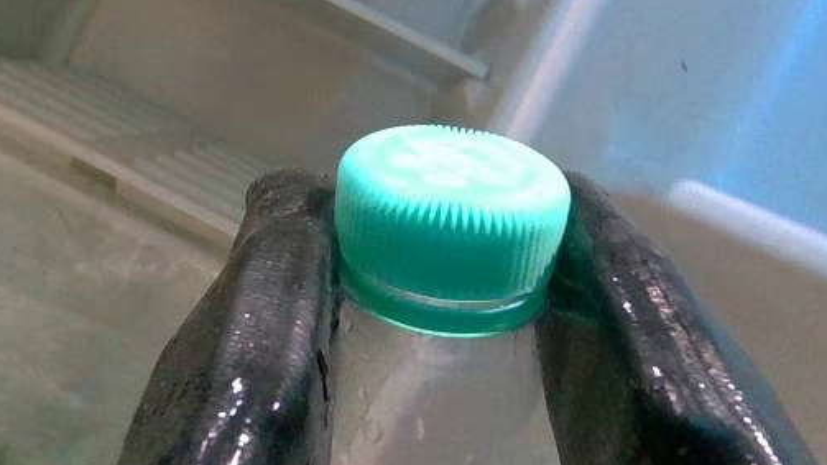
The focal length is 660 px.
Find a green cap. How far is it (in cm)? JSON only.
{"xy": [451, 217], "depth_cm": 7.2}
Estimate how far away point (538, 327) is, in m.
0.085
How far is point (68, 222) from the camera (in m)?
0.401
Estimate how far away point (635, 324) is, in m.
0.064
